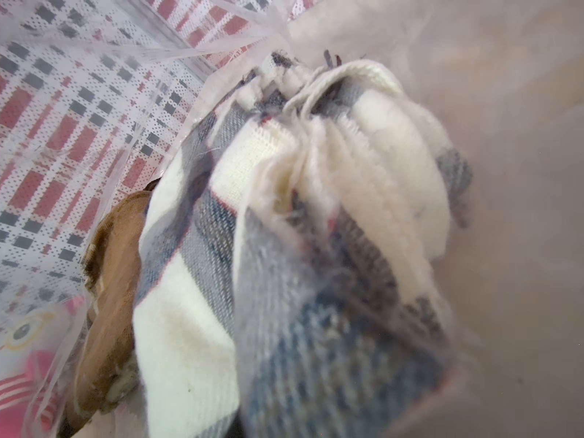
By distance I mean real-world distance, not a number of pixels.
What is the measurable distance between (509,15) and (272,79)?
14.3 centimetres

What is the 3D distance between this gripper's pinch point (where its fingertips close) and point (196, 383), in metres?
0.033

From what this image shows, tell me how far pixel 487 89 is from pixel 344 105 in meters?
0.090

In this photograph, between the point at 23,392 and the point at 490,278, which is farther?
the point at 23,392

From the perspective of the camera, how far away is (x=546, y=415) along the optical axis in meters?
0.079

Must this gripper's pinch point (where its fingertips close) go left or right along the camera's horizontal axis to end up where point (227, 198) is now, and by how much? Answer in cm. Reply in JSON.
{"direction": "left", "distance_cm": 2.3}

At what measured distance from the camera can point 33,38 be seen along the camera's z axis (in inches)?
16.81

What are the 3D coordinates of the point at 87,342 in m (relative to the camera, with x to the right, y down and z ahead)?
(-0.197, 0.110, 0.229)

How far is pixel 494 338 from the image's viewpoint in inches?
3.69

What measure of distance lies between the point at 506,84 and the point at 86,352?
368mm

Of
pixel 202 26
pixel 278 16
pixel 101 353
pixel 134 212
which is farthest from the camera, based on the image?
pixel 202 26

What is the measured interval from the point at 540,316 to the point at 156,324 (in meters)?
0.150

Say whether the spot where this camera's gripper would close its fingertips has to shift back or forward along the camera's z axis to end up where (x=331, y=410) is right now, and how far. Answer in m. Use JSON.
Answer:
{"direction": "back", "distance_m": 0.048}

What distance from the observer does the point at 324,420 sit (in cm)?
4.9

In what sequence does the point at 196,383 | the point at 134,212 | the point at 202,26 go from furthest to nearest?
the point at 202,26 > the point at 134,212 > the point at 196,383

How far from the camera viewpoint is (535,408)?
81 millimetres

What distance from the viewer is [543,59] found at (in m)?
0.124

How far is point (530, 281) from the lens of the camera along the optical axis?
3.69 inches

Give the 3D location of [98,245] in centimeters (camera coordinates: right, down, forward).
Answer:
(-26.9, 3.5, 33.0)

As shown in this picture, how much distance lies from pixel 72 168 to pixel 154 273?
524mm

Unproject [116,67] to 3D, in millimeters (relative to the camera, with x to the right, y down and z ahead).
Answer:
(-380, -306, 510)

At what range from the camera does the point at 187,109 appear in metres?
0.606

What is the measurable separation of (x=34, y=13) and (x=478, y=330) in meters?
0.745

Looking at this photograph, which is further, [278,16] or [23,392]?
[278,16]

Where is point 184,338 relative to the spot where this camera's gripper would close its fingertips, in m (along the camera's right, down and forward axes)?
(-0.041, -0.004, 0.003)

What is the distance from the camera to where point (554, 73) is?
0.117m

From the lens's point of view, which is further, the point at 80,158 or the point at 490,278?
the point at 80,158
